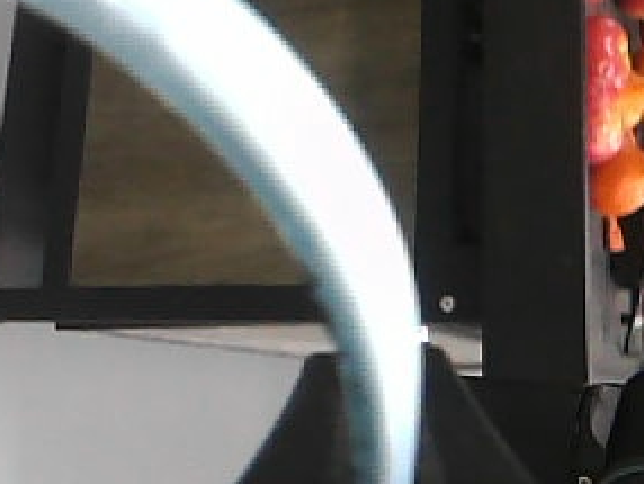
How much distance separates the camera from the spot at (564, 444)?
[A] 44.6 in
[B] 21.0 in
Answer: B
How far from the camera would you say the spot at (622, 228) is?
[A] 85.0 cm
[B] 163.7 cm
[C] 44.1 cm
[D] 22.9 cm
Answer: B
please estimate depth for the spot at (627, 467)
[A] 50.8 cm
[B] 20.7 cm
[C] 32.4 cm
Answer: A
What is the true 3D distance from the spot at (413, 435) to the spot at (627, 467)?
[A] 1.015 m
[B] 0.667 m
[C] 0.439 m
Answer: C
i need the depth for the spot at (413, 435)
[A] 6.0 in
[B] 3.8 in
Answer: B
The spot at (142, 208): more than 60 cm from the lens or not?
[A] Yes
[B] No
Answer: A
